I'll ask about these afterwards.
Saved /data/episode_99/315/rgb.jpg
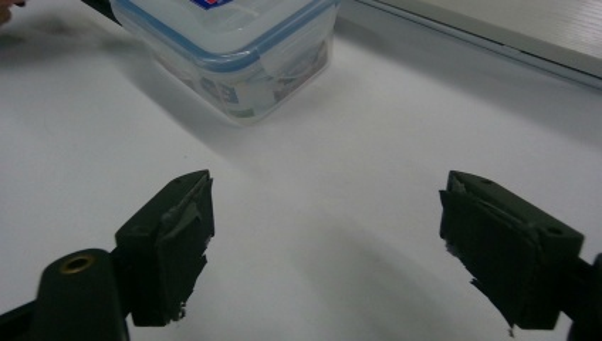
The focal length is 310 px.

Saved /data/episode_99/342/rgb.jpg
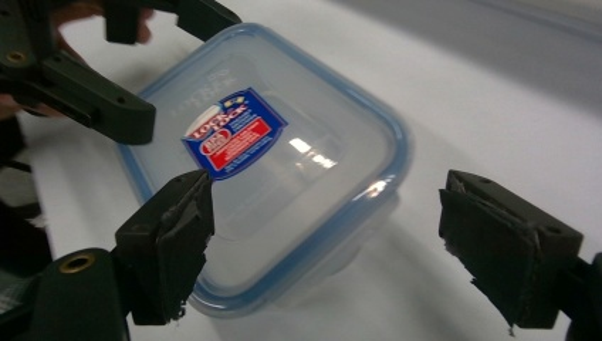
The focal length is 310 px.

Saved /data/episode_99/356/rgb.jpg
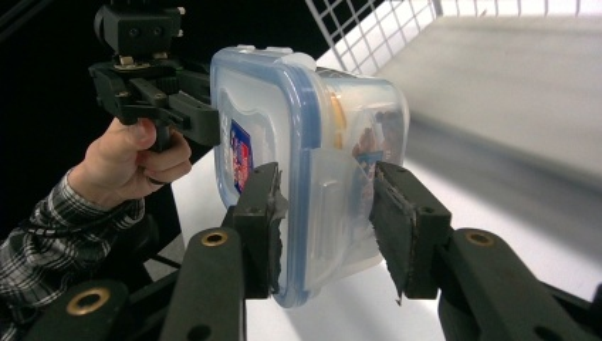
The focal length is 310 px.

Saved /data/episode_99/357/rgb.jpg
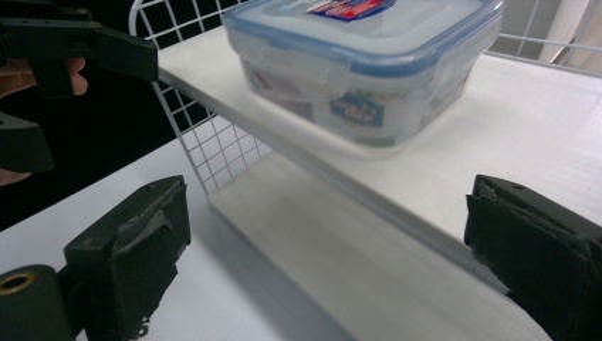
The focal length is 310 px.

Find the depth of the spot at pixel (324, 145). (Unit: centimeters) roughly 15.6cm
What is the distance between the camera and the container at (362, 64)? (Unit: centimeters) roughly 11.5cm
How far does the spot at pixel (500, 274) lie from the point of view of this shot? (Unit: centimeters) roughly 7.8cm
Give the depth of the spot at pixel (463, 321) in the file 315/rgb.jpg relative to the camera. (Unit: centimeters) roughly 11.8cm
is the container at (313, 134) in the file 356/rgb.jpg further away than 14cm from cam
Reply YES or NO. NO
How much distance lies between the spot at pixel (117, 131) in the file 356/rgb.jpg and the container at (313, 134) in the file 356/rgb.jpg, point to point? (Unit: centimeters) roughly 21.0cm
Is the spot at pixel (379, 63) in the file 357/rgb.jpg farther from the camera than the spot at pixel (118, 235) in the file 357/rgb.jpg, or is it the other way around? the spot at pixel (379, 63) in the file 357/rgb.jpg
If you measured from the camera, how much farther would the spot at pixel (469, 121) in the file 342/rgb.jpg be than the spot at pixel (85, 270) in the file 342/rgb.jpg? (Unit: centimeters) roughly 9.7cm
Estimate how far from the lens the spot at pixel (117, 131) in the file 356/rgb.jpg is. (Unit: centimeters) roughly 24.0cm
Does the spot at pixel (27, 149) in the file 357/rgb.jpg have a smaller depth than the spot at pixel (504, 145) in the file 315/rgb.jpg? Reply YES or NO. YES
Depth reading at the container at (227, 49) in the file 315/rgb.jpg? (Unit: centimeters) roughly 13.7cm
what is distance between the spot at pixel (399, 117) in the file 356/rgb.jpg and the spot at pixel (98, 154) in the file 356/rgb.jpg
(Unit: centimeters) roughly 24.9cm
